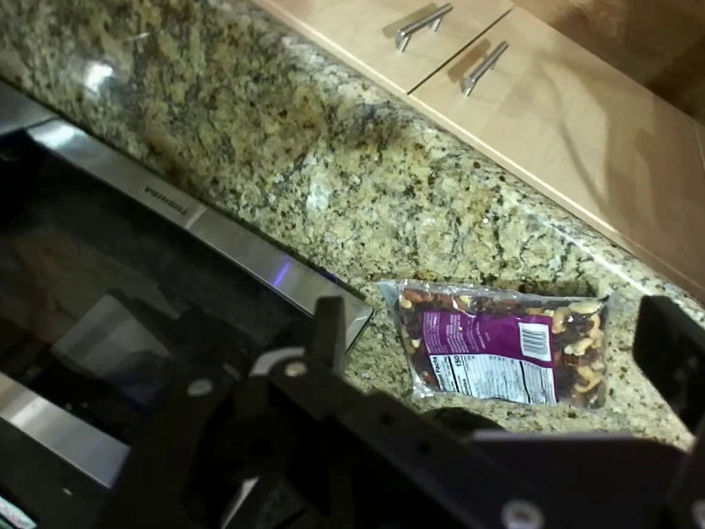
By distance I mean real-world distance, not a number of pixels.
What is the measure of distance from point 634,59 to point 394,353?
0.907 metres

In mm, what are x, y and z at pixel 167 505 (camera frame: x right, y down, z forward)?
(-27, 35, 81)

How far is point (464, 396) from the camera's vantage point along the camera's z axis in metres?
0.583

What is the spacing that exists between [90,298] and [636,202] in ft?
1.901

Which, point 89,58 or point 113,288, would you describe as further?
point 89,58

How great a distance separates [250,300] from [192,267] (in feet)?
0.211

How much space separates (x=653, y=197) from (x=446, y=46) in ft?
1.078

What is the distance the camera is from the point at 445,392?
1.935 ft

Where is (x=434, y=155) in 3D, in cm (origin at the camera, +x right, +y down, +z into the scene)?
(7.0, -9.2, 45.2)

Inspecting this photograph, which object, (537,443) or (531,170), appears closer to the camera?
(537,443)

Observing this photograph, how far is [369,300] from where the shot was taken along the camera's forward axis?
0.569 meters

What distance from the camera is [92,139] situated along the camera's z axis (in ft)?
1.877

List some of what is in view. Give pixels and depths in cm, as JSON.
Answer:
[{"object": "granite counter", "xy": [360, 162], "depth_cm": 48.6}, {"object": "packet", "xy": [488, 349], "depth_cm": 48.6}]

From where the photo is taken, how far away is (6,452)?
0.398 m

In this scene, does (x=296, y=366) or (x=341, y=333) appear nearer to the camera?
(x=296, y=366)

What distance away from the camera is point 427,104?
0.558 meters

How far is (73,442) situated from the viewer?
37.5 centimetres

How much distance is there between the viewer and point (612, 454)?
0.296 ft
